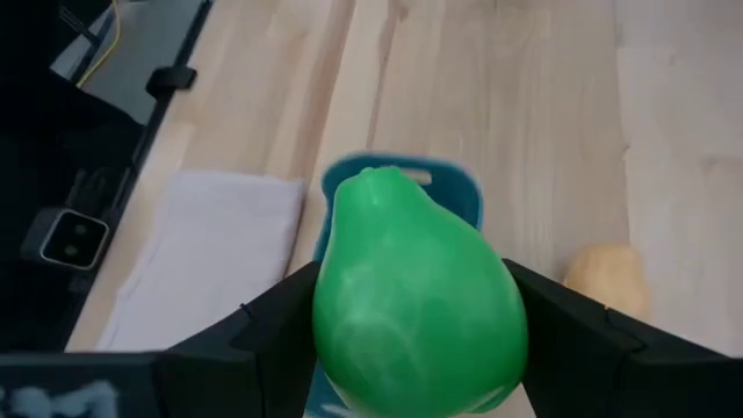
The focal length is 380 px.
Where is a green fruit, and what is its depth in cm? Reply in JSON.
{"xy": [419, 317], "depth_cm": 6.8}
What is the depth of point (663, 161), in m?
0.253
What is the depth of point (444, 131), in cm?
30.1
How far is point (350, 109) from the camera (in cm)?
33.1
